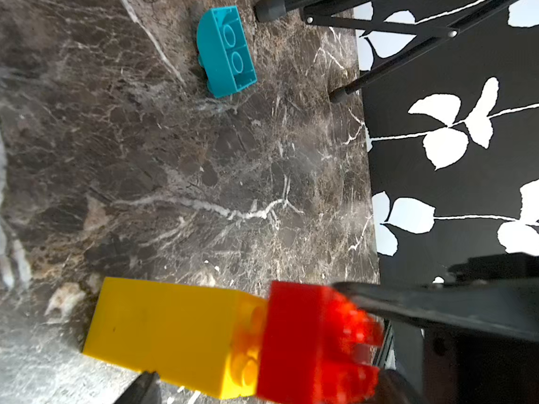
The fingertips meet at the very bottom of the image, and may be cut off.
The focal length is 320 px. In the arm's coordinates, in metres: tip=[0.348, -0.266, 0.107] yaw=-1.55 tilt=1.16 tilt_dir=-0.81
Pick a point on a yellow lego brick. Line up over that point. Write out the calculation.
Yellow lego brick: pixel (178, 331)
Where the gripper would land: (232, 377)
Error right in the image ≈ -0.003 m
Error up in the image ≈ 0.011 m
Image right, in the arm's axes = (cos(yaw), sin(yaw)) = (cos(-1.55), sin(-1.55)) = (0.021, -1.000)
Image up, in the arm's axes = (-sin(yaw), cos(yaw)) = (1.000, 0.021)
Move = error right × image right + error up × image up = -0.003 × (0.021, -1.000) + 0.011 × (1.000, 0.021) = (0.011, 0.003) m
Target = tip + move = (0.348, -0.266) + (0.011, 0.003) = (0.359, -0.263) m
Length of the move = √(0.011² + 0.003²) = 0.011 m
Already lined up (within 0.02 m)? 0.011 < 0.02, so yes
